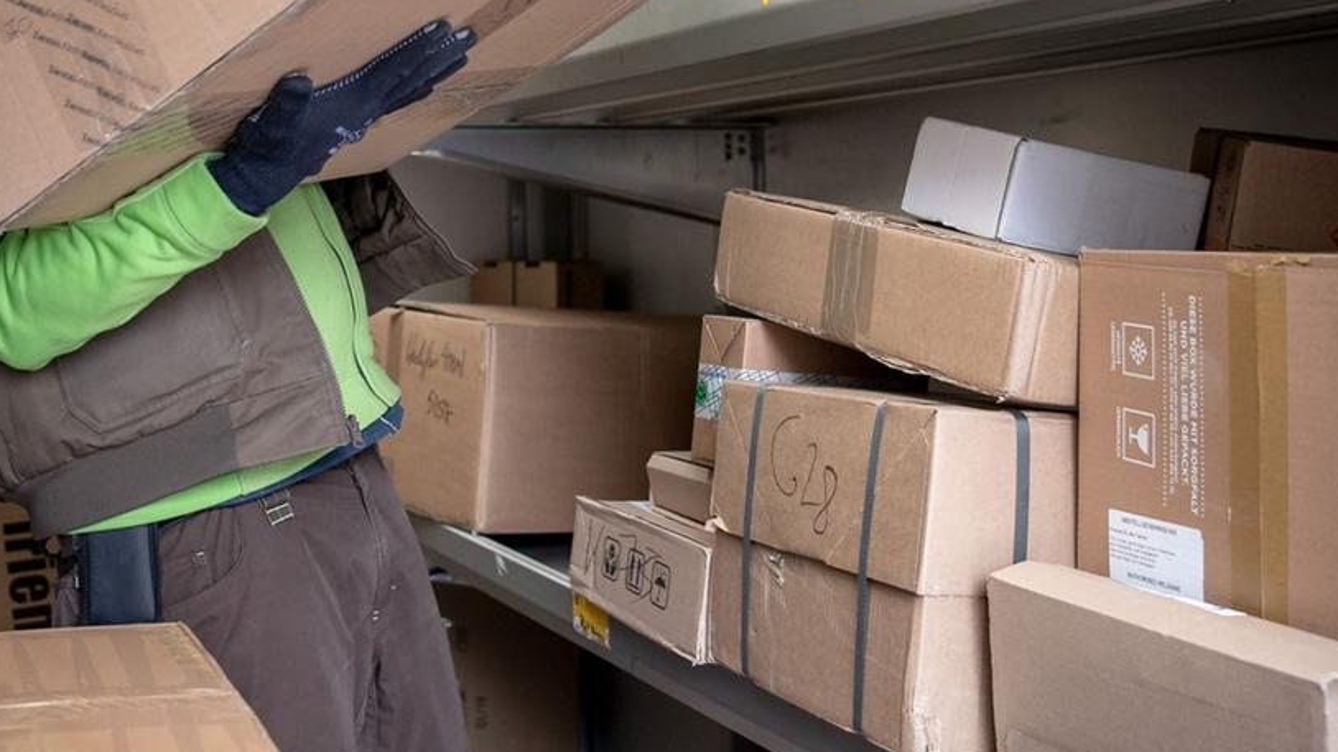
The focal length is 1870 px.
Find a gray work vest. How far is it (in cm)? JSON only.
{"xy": [127, 376], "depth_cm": 170.1}
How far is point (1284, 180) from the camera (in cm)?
153.2
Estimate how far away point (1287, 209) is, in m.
1.530
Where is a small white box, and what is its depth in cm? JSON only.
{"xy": [1049, 191], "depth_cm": 160.3}
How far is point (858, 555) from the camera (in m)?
1.553
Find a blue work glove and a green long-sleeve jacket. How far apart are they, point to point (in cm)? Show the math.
Blue work glove: at (331, 116), depth ≈ 146.5 cm
Green long-sleeve jacket: at (74, 254), depth ≈ 156.0 cm
Offset in the image plane ≈ 24.5 cm
Depth offset = 156.0 − 146.5 = 9.5 cm
Distance = √(offset in the image plane² + depth offset²) = √(24.5² + 9.5²) = 26.3 cm
